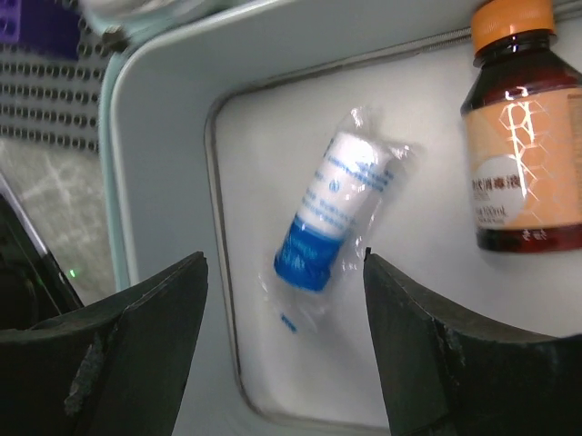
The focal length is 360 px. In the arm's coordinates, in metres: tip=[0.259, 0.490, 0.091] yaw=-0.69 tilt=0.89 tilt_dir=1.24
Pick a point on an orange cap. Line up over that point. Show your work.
Orange cap: pixel (502, 18)
Spot straight below the gripper: (311, 250)
Error right in the picture ≈ 0.079 m
Error up in the picture ≈ 0.095 m
Picture right, in the arm's axes = (cos(yaw), sin(yaw)) = (cos(-0.69), sin(-0.69)) = (0.771, -0.637)
Picture up, in the arm's axes = (-sin(yaw), cos(yaw)) = (0.637, 0.771)
Move = error right × picture right + error up × picture up = 0.079 × (0.771, -0.637) + 0.095 × (0.637, 0.771) = (0.121, 0.023) m
New position = tip + move = (0.259, 0.490) + (0.121, 0.023) = (0.380, 0.513) m
Length of the move = √(0.121² + 0.023²) = 0.123 m
Lined up to begin with (within 0.02 m)? 0.123 ≥ 0.02, so no
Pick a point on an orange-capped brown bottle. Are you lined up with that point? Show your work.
Orange-capped brown bottle: pixel (522, 108)
Spot straight below the gripper: (311, 250)
Error right in the picture ≈ 0.087 m
Error up in the picture ≈ 0.058 m
Picture right, in the arm's axes = (cos(yaw), sin(yaw)) = (cos(-0.69), sin(-0.69)) = (0.771, -0.637)
Picture up, in the arm's axes = (-sin(yaw), cos(yaw)) = (0.637, 0.771)
Move = error right × picture right + error up × picture up = 0.087 × (0.771, -0.637) + 0.058 × (0.637, 0.771) = (0.104, -0.011) m
New position = tip + move = (0.259, 0.490) + (0.104, -0.011) = (0.363, 0.479) m
Length of the move = √(0.104² + (-0.011)²) = 0.105 m
Lined up (within 0.02 m)? 0.105 ≥ 0.02, so no
